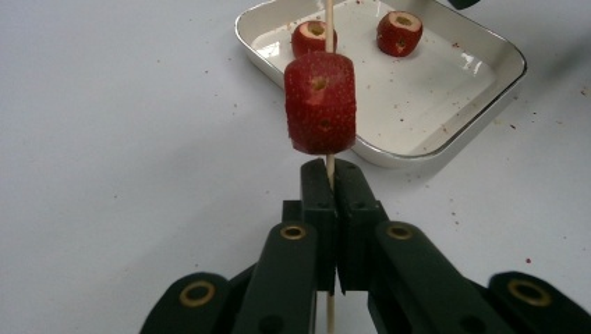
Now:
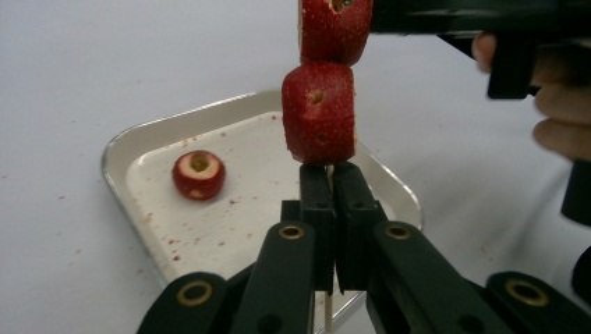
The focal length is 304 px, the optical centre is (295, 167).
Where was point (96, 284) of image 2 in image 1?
[259, 124]
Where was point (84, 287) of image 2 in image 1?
[250, 126]
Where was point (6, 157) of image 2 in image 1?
[153, 47]
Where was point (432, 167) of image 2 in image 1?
[517, 33]
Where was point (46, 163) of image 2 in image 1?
[184, 49]
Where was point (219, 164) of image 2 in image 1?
[332, 30]
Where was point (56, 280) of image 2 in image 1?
[228, 123]
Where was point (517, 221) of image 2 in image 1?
out of view
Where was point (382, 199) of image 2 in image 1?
[476, 57]
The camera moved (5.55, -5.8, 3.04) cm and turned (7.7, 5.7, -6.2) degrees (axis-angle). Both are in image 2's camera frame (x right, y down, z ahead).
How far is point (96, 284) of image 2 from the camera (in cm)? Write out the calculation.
Same point in image 1: (259, 124)
Lens distortion: small
Corrected for the turn = (259, 124) rotated by (-7.7, -5.7, 6.2) degrees = (231, 159)
Parallax in x = 231 - 96 = 135 px
Pixels from centre = 231 - 295 = -64 px
Depth = (focal length * move right - pixels from centre * move ahead) / parallax = (304 * 5.55 - (-64) * 3.04) / 135 = (1687.2 - (-194.56)) / 135 = 1881.76 / 135 = 13.9 cm
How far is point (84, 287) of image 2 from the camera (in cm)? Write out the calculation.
Same point in image 1: (250, 126)
Lens distortion: small
Corrected for the turn = (250, 126) rotated by (-7.7, -5.7, 6.2) degrees = (222, 160)
Parallax in x = 222 - 84 = 138 px
Pixels from centre = 222 - 295 = -73 px
Depth = (focal length * move right - pixels from centre * move ahead) / parallax = (304 * 5.55 - (-73) * 3.04) / 138 = (1687.2 - (-221.92)) / 138 = 1909.12 / 138 = 13.8 cm
